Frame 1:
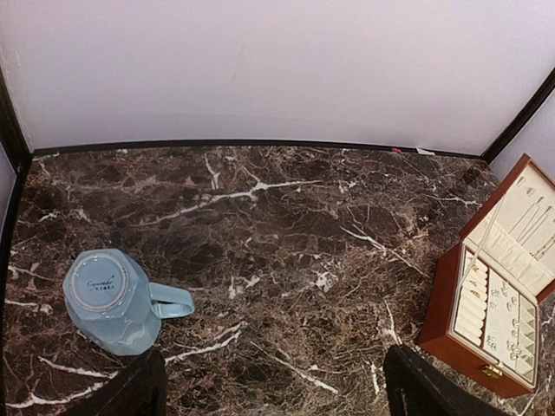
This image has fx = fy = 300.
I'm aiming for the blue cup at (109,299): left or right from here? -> Left.
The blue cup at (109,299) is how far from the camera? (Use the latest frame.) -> 18.8 cm.
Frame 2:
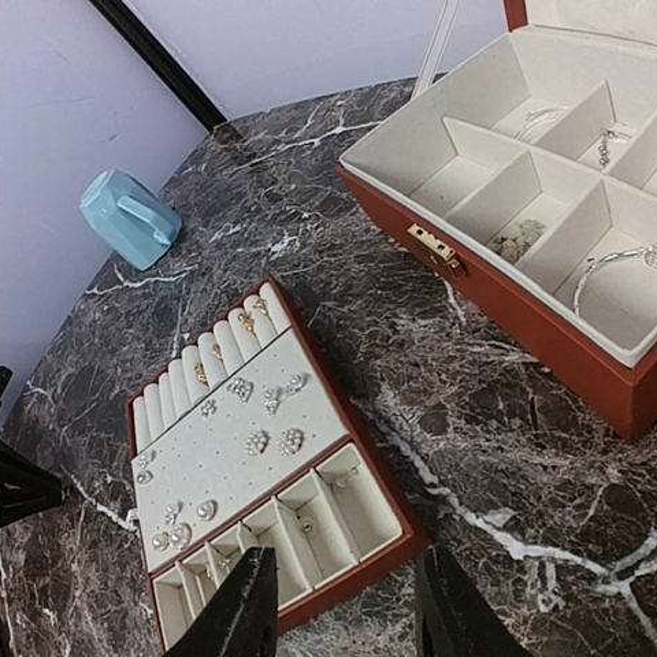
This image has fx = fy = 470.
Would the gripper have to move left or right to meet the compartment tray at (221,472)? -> Left.
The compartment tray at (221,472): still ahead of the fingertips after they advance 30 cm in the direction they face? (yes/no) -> No.
